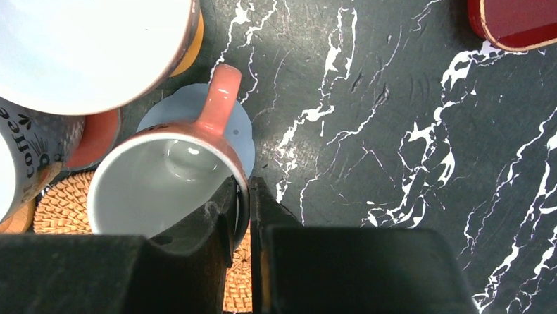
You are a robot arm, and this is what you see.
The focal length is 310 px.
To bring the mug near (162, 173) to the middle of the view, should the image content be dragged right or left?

right

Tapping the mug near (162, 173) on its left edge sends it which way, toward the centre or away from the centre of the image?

toward the centre

